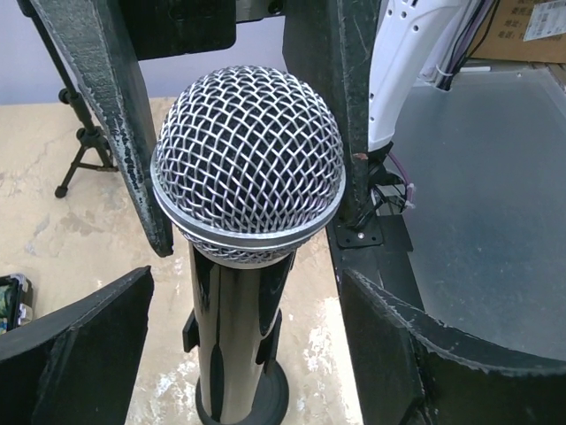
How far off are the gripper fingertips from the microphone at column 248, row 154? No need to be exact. Roughly 8 cm
